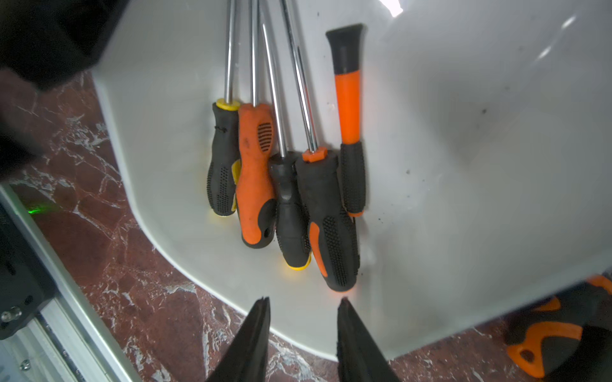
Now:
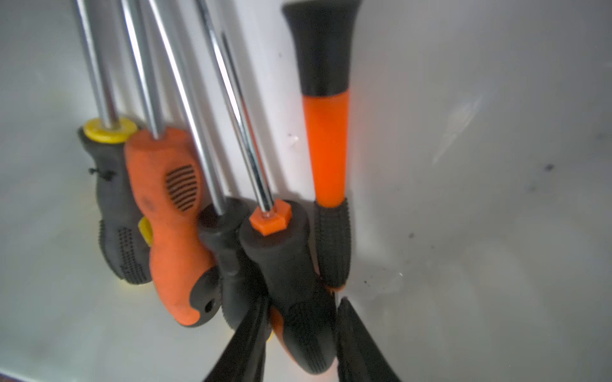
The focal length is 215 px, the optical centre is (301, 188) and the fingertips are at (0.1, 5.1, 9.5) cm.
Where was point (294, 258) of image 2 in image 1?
[328, 176]
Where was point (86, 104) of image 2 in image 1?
[216, 91]
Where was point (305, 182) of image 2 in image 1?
[335, 135]
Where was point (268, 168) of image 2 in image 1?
[315, 125]
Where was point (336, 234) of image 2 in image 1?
[354, 164]
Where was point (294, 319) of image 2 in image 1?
[326, 228]
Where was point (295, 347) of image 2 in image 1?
[329, 254]
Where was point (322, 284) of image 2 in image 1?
[346, 212]
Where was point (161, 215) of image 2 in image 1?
[251, 151]
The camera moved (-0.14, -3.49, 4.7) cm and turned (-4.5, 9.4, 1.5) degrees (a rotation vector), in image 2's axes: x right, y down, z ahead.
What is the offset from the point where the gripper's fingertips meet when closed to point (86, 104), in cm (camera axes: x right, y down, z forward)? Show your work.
Same point in image 1: (216, 91)
Lens distortion: small
With the camera's turn undone = (216, 91) rotated by (4.5, -9.4, -1.5) degrees = (164, 63)
Parallax in x = 164 - 86 = 78 px
Pixels from centre = 164 - 301 = -137 px
Depth = (focal length * move right - pixels from centre * move ahead) / parallax = (215 * (-0.14) - (-137) * 4.7) / 78 = (-30.1 - (-643.9)) / 78 = 613.8 / 78 = 7.9 cm
Right of the camera ~ -7.9 cm
Down from the camera ~ -2.9 cm
Offset = (right, down, depth) - fingertips = (-7.9, -2.9, 7.9) - (0.1, 5.1, 9.5) = (-8.0, -8.0, -1.6) cm
If I closed now, would that point be between the fingertips? no
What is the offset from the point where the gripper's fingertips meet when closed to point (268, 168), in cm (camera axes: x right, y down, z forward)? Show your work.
Same point in image 1: (315, 125)
Lens distortion: small, but non-square pixels can throw off triangulation
Estimated depth ~ 8.2 cm
Right of the camera = (x - centre x) * depth / focal length = (268 - 301) * 8.2 / 215 = -1.3 cm
Down from the camera = (y - centre y) * depth / focal length = (168 - 188) * 8.2 / 215 = -0.8 cm
Offset = (right, down, depth) - fingertips = (-1.3, -0.8, 8.2) - (0.1, 5.1, 9.5) = (-1.4, -5.9, -1.3) cm
If I closed now, would that point be between the fingertips? no
